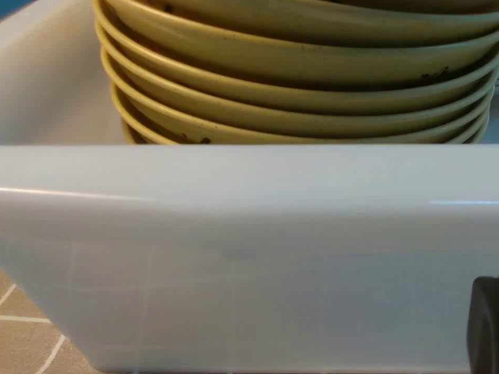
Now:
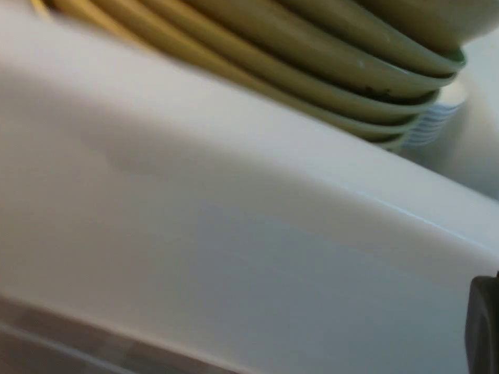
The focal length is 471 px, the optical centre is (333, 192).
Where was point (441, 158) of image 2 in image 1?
out of view
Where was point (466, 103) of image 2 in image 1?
out of view
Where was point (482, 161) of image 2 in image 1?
out of view
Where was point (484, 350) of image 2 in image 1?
on the gripper
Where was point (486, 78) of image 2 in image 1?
out of view
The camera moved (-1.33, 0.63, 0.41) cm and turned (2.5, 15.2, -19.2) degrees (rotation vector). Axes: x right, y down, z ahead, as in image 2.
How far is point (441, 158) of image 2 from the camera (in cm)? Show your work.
Same point in image 1: out of view, so can't triangulate
Depth: about 49.2 cm
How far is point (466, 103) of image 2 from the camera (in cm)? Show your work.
Same point in image 1: out of view, so can't triangulate
Depth: about 49.6 cm
